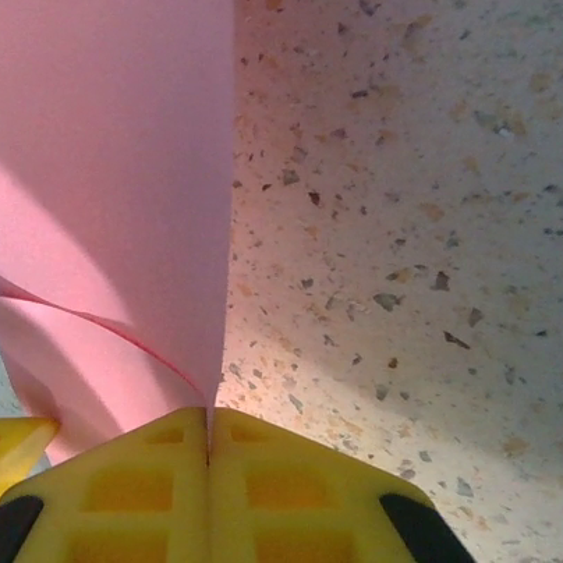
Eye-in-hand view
move needed by the fingertips to reach the pink paper sheet at column 57, row 25, gripper frame
Options: 3.2 cm right, 6.1 cm up and 5.5 cm forward | 3.2 cm right, 6.1 cm down and 5.5 cm forward | 3.2 cm left, 6.1 cm up and 5.5 cm forward | 3.2 cm left, 6.1 cm down and 5.5 cm forward
3.2 cm left, 6.1 cm up and 5.5 cm forward
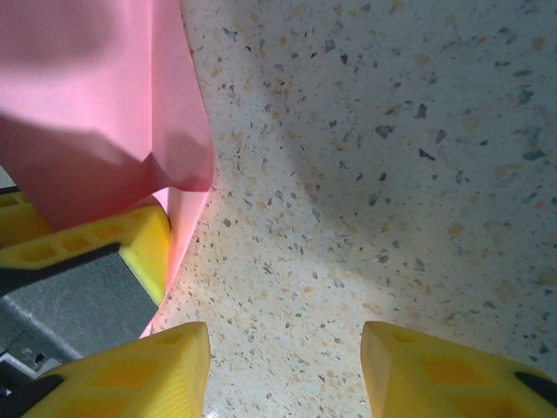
move needed by the fingertips to reach the pink paper sheet at column 105, row 128, gripper frame
Options: 7.2 cm right, 4.2 cm up and 6.8 cm forward | 7.2 cm left, 4.2 cm down and 6.8 cm forward | 7.2 cm right, 4.2 cm down and 6.8 cm forward | 7.2 cm left, 4.2 cm up and 6.8 cm forward
7.2 cm left, 4.2 cm up and 6.8 cm forward
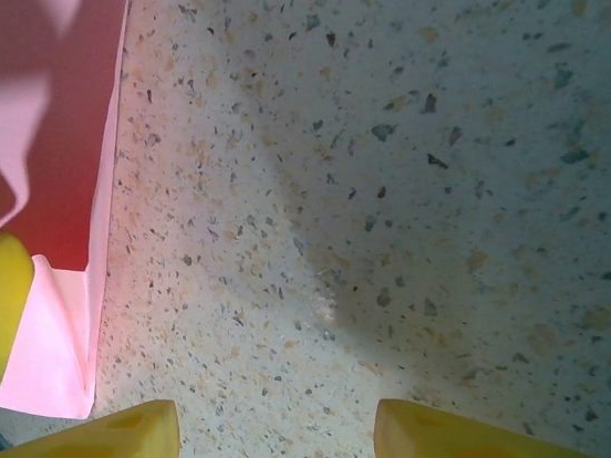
move needed by the fingertips to reach the pink paper sheet at column 18, row 69, gripper frame
Options: 7.9 cm right, 6.7 cm up and 7.5 cm forward | 7.9 cm right, 6.7 cm down and 7.5 cm forward | 7.9 cm left, 6.7 cm up and 7.5 cm forward | 7.9 cm left, 6.7 cm down and 7.5 cm forward
7.9 cm left, 6.7 cm up and 7.5 cm forward
